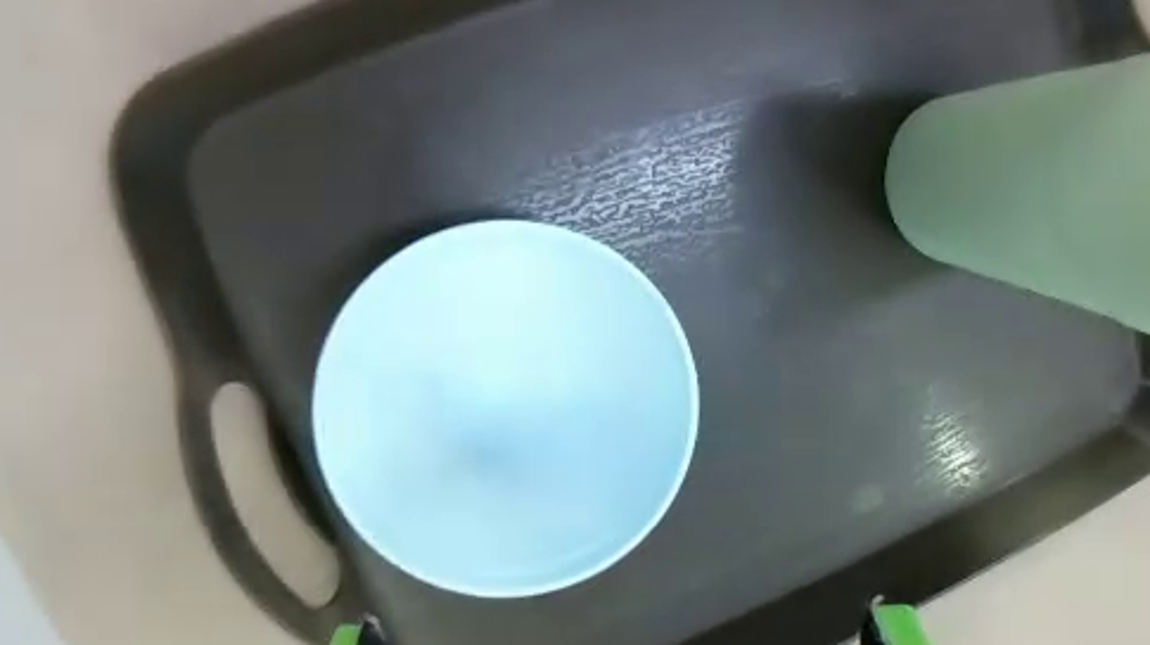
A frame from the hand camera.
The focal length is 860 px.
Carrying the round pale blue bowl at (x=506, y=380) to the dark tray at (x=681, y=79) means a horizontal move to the right in the frame.
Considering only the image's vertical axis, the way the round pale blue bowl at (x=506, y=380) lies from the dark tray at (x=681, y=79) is down.
